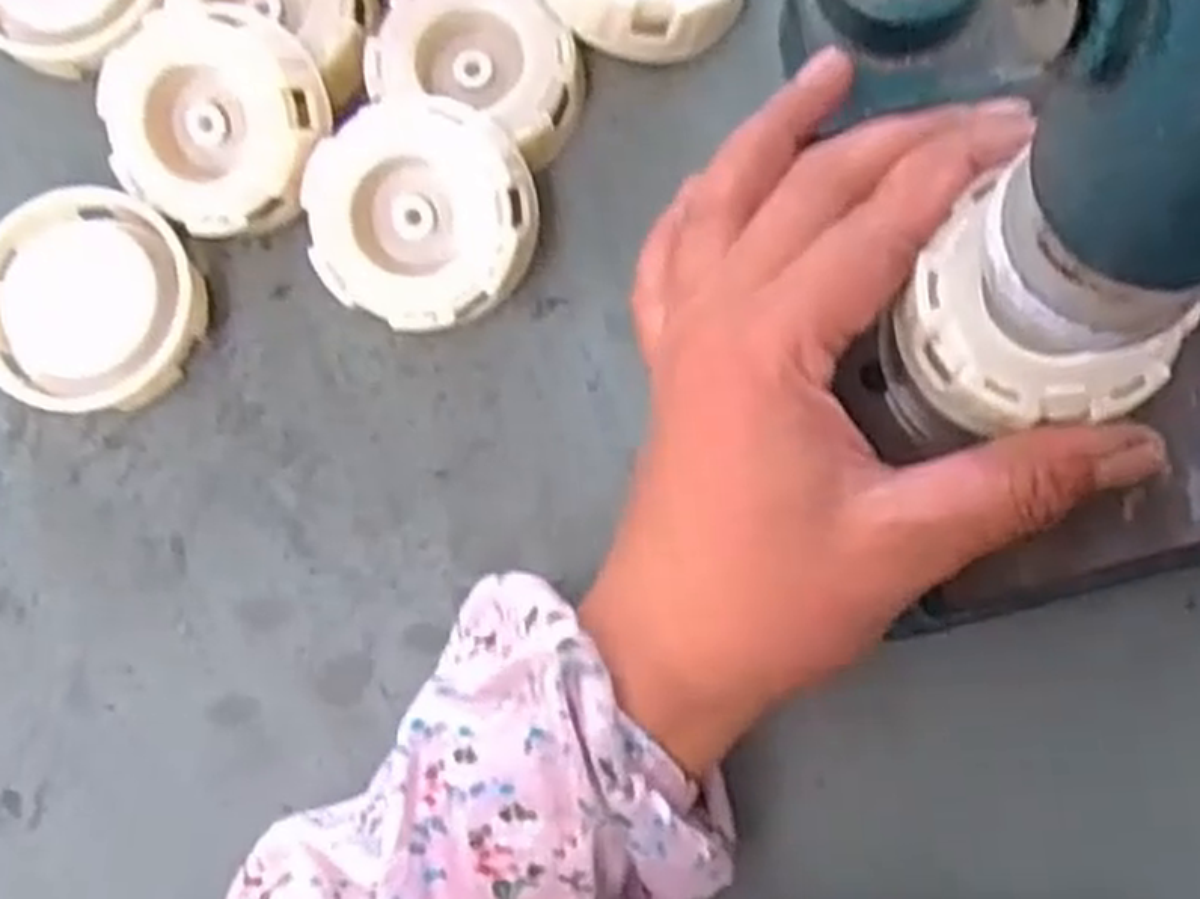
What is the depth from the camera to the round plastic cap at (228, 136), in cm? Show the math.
Edges: (99, 118), (333, 118)
Real span across the line of sight: about 6.7 cm
Apparent span = 333 - 99 = 234 px
Focal length: about 1200 px
Depth = focal length * real span / apparent span = 1200 * 6.7 / 234 = 34.4 cm
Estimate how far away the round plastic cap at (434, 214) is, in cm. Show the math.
Edges: (300, 205), (538, 205)
Real span across the line of sight: about 6.7 cm
Apparent span = 538 - 300 = 238 px
Depth = focal length * real span / apparent span = 1200 * 6.7 / 238 = 33.8 cm
